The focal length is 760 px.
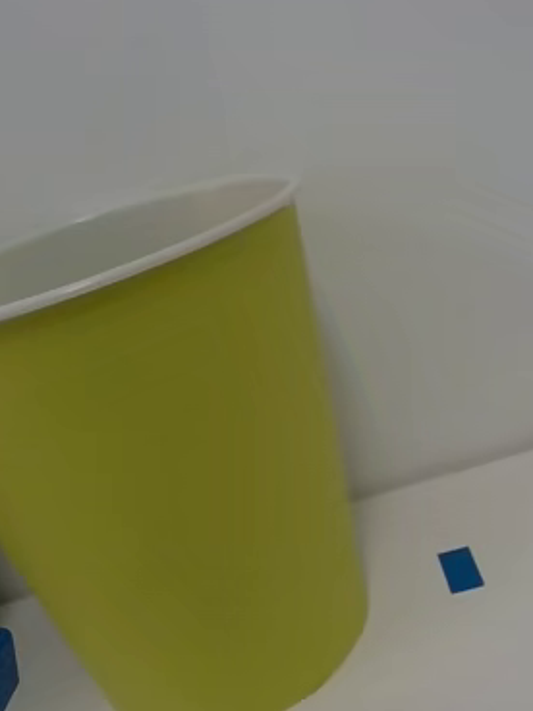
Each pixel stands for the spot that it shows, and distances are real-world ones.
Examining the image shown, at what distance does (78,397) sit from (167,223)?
0.18 metres

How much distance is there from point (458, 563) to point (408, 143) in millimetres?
240

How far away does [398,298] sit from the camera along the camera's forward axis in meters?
0.47

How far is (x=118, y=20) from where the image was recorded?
1.321 ft

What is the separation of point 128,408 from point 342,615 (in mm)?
169

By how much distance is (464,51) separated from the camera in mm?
424

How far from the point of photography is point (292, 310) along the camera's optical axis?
319 millimetres

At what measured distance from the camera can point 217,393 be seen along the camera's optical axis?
29.3 centimetres

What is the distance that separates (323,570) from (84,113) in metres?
0.27

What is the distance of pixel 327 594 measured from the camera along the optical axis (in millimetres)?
357

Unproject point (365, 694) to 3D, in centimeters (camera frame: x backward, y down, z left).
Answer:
(-34.9, 16.3, -4.8)

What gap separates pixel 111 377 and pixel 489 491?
29.4 cm

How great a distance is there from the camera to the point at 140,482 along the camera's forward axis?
0.965 ft

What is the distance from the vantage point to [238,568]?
322 mm

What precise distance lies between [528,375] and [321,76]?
0.750 feet

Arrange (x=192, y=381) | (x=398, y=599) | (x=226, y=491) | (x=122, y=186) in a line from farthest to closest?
(x=122, y=186), (x=398, y=599), (x=226, y=491), (x=192, y=381)

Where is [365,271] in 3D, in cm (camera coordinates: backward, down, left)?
(-46.1, -5.0, -6.0)

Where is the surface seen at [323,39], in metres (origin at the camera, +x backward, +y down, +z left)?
(-0.415, -0.166, -0.031)

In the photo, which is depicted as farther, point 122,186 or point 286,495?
point 122,186

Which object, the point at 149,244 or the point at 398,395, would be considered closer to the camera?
the point at 149,244

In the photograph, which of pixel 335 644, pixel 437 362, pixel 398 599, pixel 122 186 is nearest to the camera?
pixel 335 644

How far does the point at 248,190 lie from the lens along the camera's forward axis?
1.325 ft

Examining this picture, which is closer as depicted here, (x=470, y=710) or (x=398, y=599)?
(x=470, y=710)
